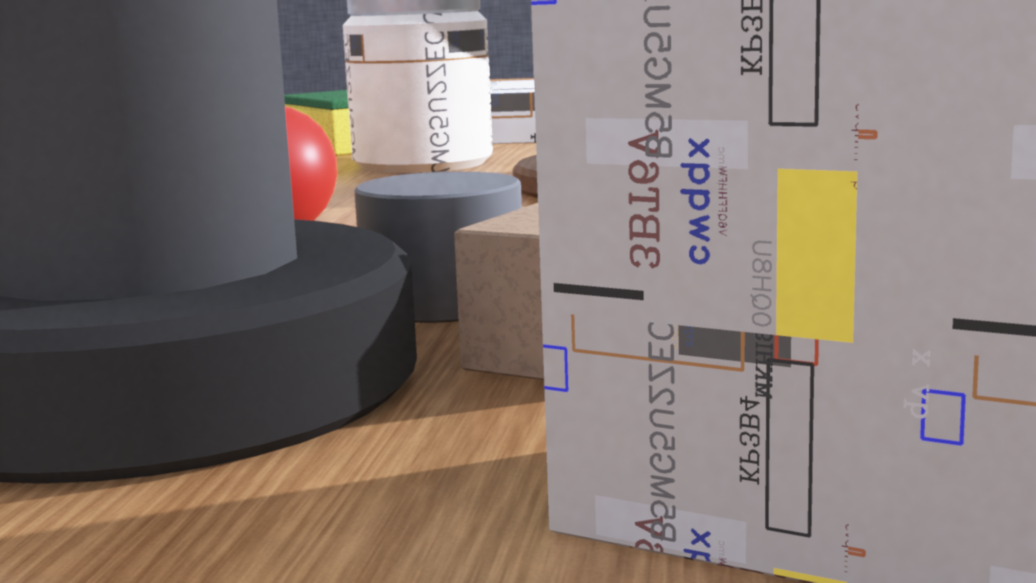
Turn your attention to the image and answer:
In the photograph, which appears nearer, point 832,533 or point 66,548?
point 832,533

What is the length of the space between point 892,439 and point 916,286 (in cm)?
2.6

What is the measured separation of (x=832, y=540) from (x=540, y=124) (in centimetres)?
8.7

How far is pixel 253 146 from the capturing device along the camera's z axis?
1.005 feet

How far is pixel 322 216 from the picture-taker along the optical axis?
60.6 cm

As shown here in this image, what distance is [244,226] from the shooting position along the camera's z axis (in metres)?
0.307

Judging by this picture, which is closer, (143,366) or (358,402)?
(143,366)

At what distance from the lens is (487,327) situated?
340mm

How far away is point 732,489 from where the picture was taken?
0.718ft

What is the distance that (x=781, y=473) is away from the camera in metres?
0.213

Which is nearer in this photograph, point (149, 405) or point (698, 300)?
point (698, 300)

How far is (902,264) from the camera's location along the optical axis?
19.6 cm

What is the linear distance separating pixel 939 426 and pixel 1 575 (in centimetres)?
16.8

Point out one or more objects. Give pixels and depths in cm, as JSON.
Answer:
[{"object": "jar", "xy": [417, 85], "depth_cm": 72.6}]

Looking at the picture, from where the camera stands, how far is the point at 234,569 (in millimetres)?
230

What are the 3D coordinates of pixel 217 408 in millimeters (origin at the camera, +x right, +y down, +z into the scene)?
(-66, 26, 277)

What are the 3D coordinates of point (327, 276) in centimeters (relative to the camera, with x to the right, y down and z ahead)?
(-4.7, -0.4, 30.9)

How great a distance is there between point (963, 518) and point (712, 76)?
0.081 m
